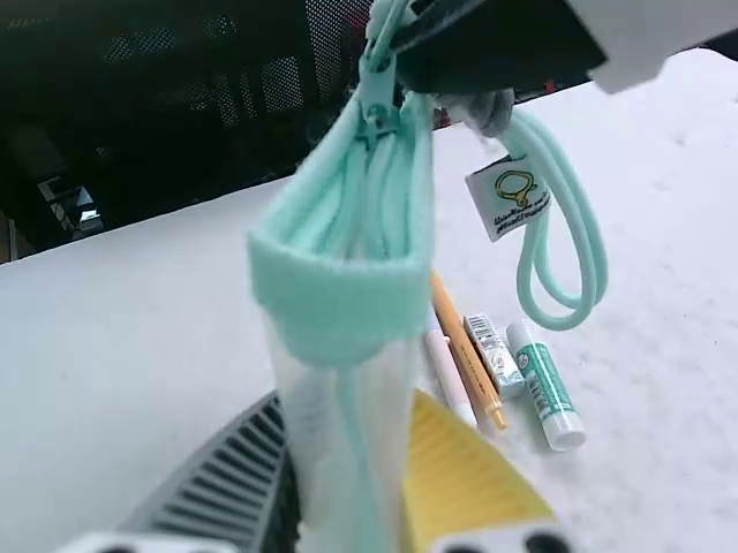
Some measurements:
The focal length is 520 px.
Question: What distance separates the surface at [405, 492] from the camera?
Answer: 12.0 centimeters.

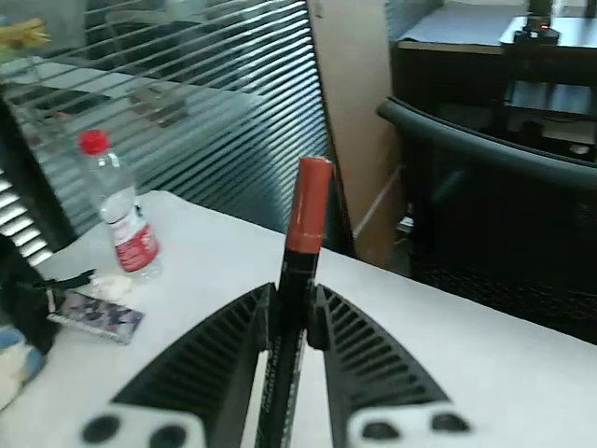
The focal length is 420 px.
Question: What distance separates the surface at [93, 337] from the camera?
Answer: 52.9 centimeters.

